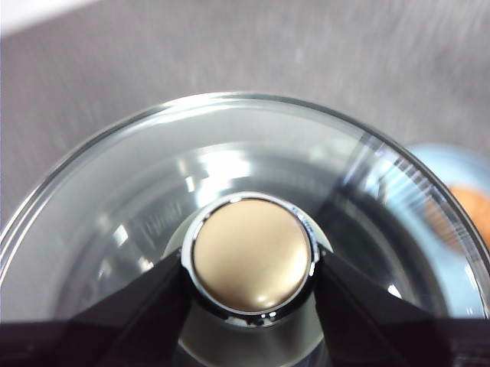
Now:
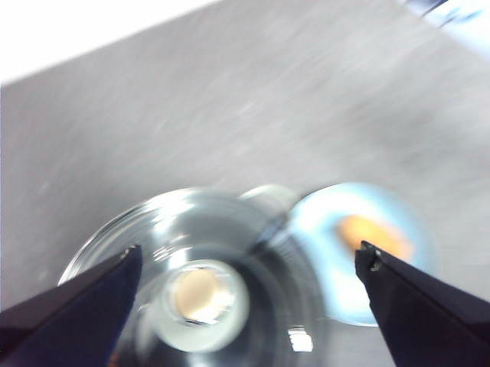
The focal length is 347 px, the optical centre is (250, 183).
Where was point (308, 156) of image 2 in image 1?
[379, 112]
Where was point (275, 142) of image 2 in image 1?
[335, 95]
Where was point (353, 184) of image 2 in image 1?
[438, 148]
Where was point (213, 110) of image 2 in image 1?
[257, 56]
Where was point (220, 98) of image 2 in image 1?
[266, 41]
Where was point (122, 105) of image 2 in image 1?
[148, 52]
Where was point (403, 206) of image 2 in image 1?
out of view
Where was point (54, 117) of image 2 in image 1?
[70, 66]
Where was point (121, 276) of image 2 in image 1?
on the gripper
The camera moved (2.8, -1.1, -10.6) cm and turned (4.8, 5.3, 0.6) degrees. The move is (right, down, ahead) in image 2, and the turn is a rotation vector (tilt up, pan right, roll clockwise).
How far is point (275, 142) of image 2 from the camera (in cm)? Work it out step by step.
Match in image 1: (335, 95)
Lens distortion: small
With the camera's turn undone = (335, 95) rotated by (-4.8, -5.3, -0.6) degrees = (300, 126)
Parallax in x = 300 - 275 = 25 px
Pixels from centre = 300 - 250 = 50 px
Depth = (focal length * move right - pixels from centre * move ahead) / parallax = (347 * 2.8 - 50 * (-10.6)) / 25 = (971.6 - (-530)) / 25 = 1501.6 / 25 = 60.1 cm
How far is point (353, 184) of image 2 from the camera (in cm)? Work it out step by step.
Match in image 1: (438, 148)
Lens distortion: small
With the camera's turn undone = (438, 148) rotated by (-4.8, -5.3, -0.6) degrees = (397, 176)
Parallax in x = 397 - 353 = 44 px
Pixels from centre = 397 - 250 = 147 px
Depth = (focal length * move right - pixels from centre * move ahead) / parallax = (347 * 2.8 - 147 * (-10.6)) / 44 = (971.6 - (-1558.2)) / 44 = 2529.8 / 44 = 57.5 cm
